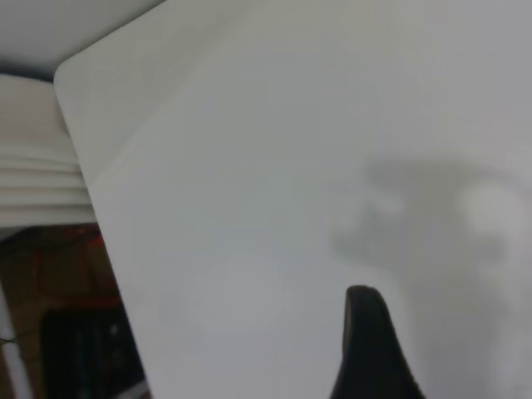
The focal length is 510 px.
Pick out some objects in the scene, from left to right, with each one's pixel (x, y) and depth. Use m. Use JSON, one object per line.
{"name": "white fabric", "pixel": [41, 181], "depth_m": 0.666}
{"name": "red cable", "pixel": [103, 302], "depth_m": 1.843}

